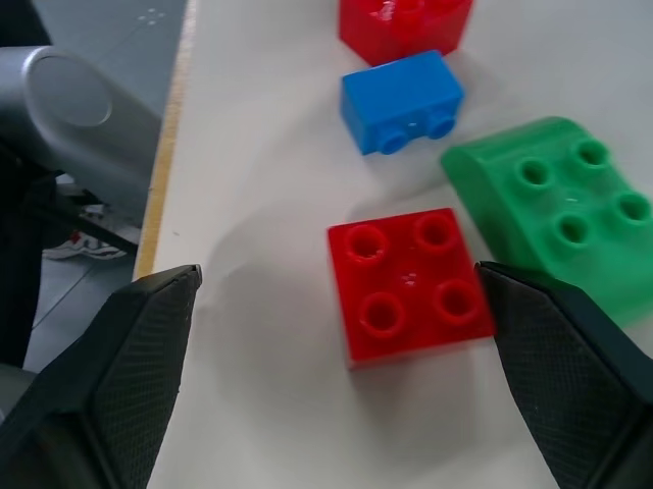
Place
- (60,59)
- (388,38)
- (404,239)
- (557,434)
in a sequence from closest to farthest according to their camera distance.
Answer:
1. (557,434)
2. (404,239)
3. (388,38)
4. (60,59)

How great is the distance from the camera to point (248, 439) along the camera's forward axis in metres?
0.10

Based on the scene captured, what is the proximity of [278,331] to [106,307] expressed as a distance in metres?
0.05

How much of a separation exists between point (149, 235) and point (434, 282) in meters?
0.08

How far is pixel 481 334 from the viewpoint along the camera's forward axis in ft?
0.28

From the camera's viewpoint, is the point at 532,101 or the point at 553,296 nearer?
the point at 553,296

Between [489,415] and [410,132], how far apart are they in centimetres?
8.1

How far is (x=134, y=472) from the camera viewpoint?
6.5 centimetres

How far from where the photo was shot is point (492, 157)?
0.343 feet

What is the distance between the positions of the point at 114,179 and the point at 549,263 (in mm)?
321

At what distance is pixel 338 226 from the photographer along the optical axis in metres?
0.10

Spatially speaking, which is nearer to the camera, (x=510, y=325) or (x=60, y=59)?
(x=510, y=325)

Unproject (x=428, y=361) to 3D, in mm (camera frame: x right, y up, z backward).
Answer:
(27, -30, -101)

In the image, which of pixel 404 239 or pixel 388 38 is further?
pixel 388 38

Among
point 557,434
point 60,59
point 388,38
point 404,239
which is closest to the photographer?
point 557,434

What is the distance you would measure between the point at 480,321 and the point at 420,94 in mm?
67

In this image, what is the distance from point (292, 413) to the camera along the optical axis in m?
0.10

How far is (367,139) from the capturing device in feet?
0.39

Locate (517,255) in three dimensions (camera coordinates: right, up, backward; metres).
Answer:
(0.049, -0.003, -0.100)

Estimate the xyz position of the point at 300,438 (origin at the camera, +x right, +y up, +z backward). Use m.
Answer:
(-0.005, -0.047, -0.096)

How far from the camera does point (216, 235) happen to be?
120 millimetres

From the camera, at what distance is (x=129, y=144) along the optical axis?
32.2 centimetres
